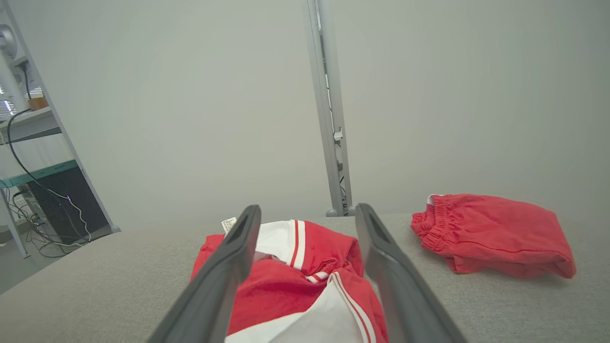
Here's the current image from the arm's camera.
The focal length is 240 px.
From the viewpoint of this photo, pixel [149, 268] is 15.5 in away.
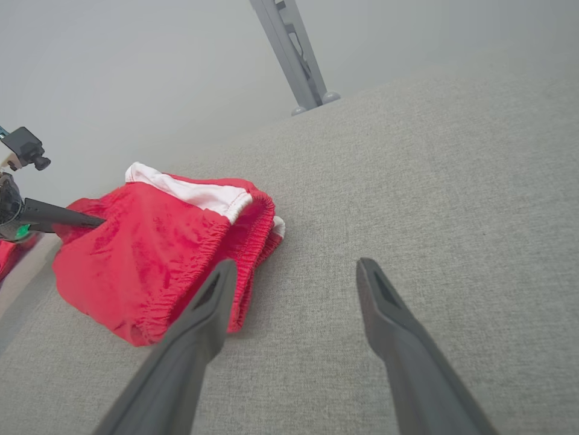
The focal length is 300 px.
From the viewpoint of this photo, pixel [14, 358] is 10.9 in away.
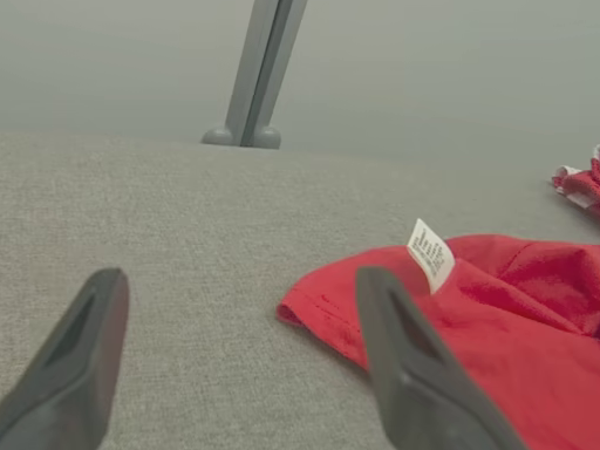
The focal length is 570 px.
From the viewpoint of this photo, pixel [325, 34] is 28.5 in away.
